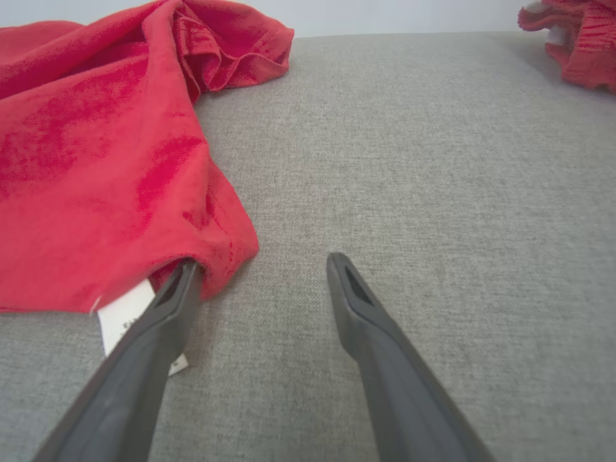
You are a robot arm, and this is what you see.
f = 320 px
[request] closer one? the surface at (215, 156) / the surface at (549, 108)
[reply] The surface at (215, 156)
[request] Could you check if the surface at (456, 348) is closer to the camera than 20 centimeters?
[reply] Yes
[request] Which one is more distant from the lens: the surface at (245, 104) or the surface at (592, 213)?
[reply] The surface at (245, 104)
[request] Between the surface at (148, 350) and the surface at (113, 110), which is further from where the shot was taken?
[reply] The surface at (113, 110)
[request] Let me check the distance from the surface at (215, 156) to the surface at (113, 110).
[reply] Approx. 6.2 centimeters
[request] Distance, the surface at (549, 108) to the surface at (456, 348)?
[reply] Approx. 17.1 centimeters
